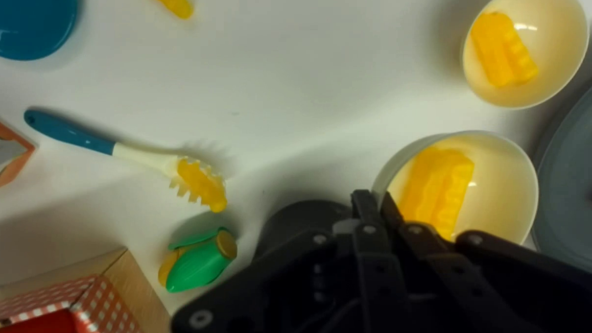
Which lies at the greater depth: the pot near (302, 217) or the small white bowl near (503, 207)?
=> The pot, it's more distant.
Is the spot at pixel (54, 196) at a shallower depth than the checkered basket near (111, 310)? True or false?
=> False.
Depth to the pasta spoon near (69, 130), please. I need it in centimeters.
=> Maybe 28.6 centimeters.
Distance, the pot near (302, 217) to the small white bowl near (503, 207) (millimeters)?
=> Roughly 144 millimeters.
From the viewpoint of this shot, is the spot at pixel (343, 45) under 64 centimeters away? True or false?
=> True.
